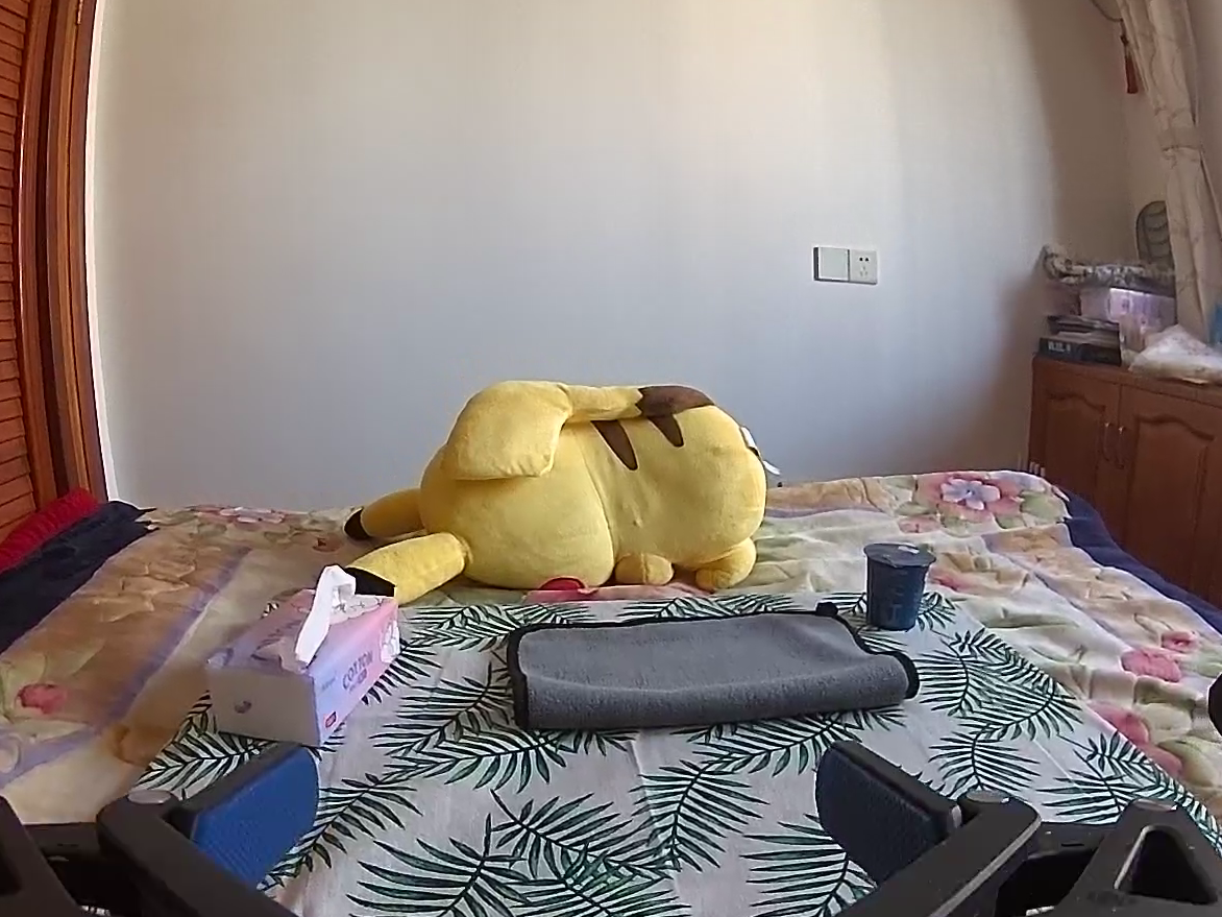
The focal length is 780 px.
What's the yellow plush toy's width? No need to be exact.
Approx. 20 centimetres.

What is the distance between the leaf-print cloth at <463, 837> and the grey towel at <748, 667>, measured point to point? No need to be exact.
Approx. 25 centimetres.

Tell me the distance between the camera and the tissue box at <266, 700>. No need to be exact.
Approx. 46 centimetres.

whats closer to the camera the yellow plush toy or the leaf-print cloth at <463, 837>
The leaf-print cloth.

